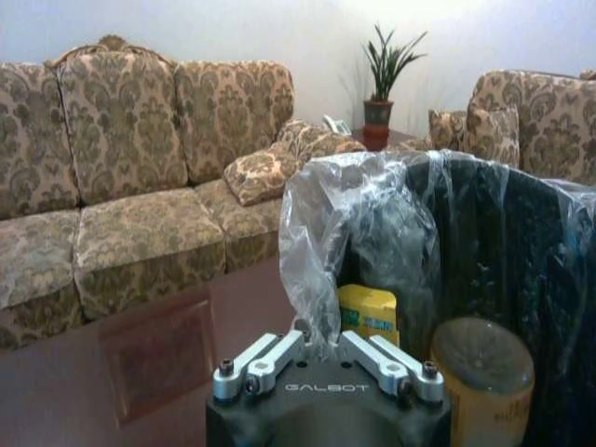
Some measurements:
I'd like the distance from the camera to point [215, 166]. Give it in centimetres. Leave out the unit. 179.9
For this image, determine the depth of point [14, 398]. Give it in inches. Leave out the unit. 25.1
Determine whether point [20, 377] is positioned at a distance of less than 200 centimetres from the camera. yes
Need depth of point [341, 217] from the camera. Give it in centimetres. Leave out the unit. 24.9
